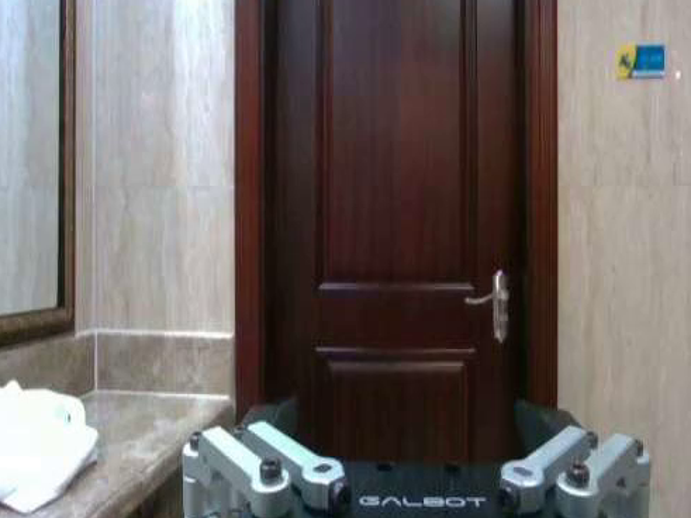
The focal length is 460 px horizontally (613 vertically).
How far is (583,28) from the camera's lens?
1.143m

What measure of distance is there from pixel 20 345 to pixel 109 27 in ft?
2.176

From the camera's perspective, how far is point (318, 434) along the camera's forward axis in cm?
131.8

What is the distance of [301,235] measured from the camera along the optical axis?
4.340 feet

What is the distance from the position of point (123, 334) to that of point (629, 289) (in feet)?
4.353

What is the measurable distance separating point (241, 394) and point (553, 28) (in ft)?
3.521

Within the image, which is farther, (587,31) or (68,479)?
(587,31)

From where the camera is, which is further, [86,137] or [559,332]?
[86,137]

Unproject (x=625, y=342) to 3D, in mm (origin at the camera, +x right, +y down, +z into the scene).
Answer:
(724, 162, 1126)

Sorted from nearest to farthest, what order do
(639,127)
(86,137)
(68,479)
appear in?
(68,479) < (639,127) < (86,137)

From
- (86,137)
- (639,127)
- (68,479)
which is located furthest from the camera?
(86,137)

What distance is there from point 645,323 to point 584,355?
0.168 meters

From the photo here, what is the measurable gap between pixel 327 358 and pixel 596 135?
33.55 inches

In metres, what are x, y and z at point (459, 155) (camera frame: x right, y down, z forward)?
(0.322, -0.220, 1.274)

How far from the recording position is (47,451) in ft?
2.557

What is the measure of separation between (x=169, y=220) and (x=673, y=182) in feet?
4.346

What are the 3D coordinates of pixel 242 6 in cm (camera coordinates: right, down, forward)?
(-26.6, -49.5, 121.8)

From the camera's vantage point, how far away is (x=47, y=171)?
1303 millimetres

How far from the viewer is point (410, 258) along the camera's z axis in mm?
1291

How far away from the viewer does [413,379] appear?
4.235 ft

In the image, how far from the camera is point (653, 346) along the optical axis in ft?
3.668

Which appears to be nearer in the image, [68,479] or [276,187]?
[68,479]

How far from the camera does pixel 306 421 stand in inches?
51.30
